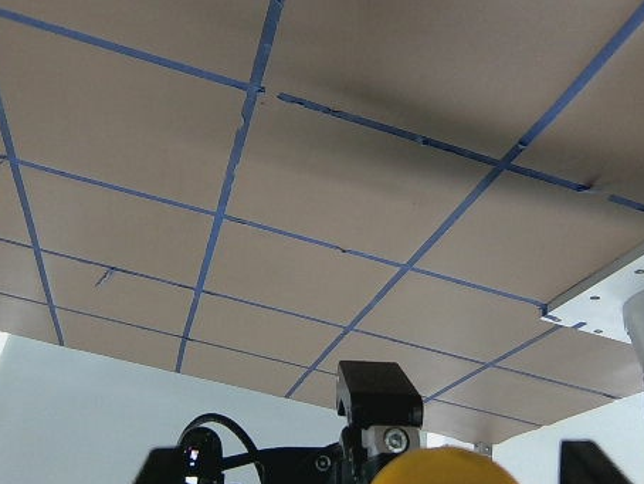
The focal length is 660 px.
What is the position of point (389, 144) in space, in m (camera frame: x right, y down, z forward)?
(0.063, -0.091, 0.614)

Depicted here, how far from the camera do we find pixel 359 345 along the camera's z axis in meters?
1.089

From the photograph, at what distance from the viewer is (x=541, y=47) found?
0.484 m

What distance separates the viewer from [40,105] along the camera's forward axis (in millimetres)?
645

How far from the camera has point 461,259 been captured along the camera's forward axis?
2.568 feet

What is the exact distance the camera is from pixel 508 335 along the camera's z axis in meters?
0.960

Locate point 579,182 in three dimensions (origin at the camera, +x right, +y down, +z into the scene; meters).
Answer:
(0.241, -0.056, 0.618)

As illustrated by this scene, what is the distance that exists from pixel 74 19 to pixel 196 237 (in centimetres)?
36.0

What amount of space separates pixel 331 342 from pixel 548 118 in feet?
2.084

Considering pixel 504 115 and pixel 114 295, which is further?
pixel 114 295

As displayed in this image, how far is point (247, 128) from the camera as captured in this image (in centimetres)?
62.6

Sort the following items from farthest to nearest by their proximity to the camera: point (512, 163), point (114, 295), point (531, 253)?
point (114, 295)
point (531, 253)
point (512, 163)

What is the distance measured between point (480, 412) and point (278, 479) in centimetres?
106.7

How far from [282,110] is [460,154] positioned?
6.63 inches

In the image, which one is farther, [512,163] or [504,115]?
[512,163]

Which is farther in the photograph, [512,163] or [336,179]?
[336,179]

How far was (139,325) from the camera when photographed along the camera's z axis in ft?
3.868

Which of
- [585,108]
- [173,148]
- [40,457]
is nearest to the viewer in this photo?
[585,108]

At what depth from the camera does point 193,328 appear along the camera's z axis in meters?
1.142

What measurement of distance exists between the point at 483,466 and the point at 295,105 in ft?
1.574

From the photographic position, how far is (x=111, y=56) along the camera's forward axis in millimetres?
566

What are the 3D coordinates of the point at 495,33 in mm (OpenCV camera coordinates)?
(127, -153, 479)

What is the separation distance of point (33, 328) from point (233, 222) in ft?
2.296
